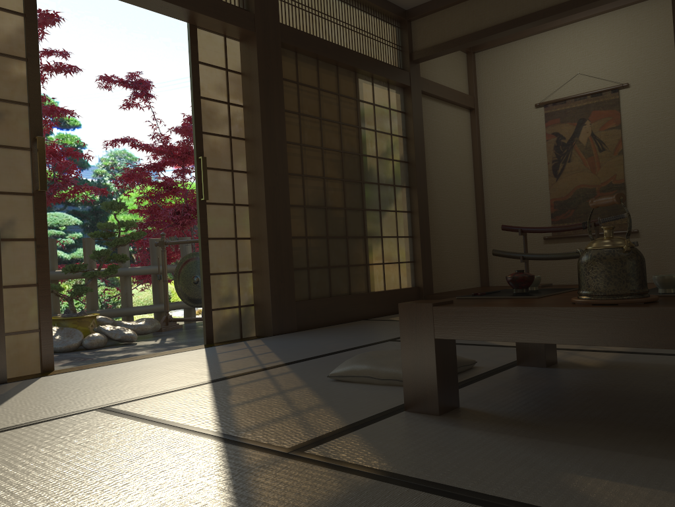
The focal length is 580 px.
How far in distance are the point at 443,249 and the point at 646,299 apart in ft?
15.7

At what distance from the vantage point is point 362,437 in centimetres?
164

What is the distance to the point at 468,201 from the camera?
677cm

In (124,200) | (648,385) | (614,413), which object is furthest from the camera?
(124,200)

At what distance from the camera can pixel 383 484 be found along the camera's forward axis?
1282 mm

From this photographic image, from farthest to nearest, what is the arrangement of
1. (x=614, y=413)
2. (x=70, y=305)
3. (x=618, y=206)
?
(x=618, y=206) > (x=70, y=305) > (x=614, y=413)

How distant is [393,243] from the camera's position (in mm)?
5625

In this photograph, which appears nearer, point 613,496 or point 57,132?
point 613,496

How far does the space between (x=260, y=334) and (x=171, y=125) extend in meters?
7.25

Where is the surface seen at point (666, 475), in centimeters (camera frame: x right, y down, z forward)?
(70, 47, 124)

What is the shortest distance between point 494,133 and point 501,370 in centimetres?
486

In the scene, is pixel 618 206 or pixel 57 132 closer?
pixel 618 206

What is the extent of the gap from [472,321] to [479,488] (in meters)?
0.59

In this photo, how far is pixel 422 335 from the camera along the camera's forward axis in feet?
6.06

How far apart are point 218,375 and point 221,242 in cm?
163

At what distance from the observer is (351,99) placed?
5.25 meters

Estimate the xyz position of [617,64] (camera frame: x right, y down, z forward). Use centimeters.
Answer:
(283, -191, 592)

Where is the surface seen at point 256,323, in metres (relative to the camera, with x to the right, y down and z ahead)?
(-0.60, 0.52, 4.36)

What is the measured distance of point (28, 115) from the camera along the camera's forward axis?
127 inches

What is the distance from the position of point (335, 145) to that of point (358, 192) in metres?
0.48

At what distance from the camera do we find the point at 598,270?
1555mm

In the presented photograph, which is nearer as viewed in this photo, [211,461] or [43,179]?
[211,461]

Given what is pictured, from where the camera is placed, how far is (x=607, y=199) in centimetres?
159
